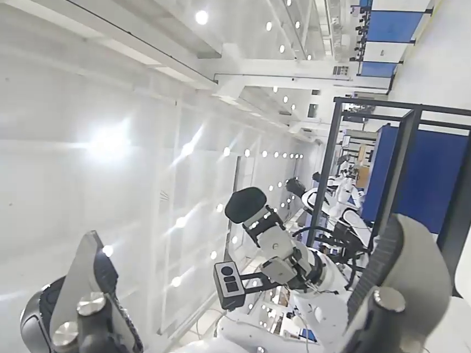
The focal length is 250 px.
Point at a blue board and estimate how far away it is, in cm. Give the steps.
Position in the image: (387, 26)
Endpoints: (394, 41), (395, 11)
Size in the image = √((395 − 394)² + (41 − 11)²) = 30 px
True size ≈ 46.9 cm
Distance from the camera = focal length × true size ÷ size in the image = 250 × 46.9 ÷ 30 = 390.8 cm
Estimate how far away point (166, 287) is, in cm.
424.2
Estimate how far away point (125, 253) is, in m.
3.445
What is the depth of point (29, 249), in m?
2.457
